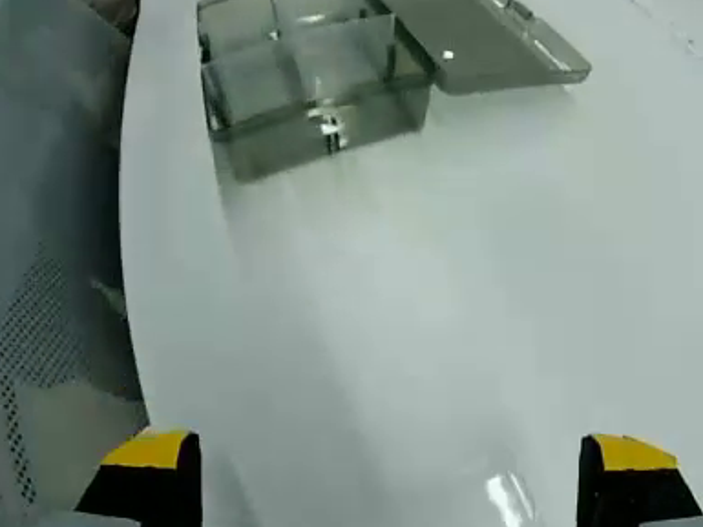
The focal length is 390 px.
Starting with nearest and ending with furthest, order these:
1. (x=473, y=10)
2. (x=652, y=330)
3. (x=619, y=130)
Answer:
1. (x=652, y=330)
2. (x=619, y=130)
3. (x=473, y=10)

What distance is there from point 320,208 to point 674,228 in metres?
0.23

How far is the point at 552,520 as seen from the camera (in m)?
0.14

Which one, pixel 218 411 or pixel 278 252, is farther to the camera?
pixel 278 252

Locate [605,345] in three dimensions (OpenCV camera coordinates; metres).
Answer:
(0.132, 0.044, 0.168)

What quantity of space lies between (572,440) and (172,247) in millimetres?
239

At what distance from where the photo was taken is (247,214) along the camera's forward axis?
0.697 ft

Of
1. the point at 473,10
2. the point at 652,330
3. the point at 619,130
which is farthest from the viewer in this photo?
the point at 473,10

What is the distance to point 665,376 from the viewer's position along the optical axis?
15.6 cm

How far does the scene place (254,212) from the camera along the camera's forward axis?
213 mm

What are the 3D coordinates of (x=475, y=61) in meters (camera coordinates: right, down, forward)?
(0.077, -0.131, 0.215)

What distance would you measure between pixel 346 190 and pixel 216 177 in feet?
0.27

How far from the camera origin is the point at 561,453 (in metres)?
0.15

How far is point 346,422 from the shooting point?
0.17 metres

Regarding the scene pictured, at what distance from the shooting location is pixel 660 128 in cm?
22.5

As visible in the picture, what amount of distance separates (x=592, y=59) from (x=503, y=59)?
12.7 cm

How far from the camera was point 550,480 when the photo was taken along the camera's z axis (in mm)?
145

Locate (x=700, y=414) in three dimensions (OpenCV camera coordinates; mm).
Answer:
(202, 90, 143)

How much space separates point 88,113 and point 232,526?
30.7cm

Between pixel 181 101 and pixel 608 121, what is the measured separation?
32.5cm

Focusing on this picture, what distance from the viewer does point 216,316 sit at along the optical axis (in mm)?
190

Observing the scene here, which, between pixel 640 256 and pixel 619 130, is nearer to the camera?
pixel 640 256
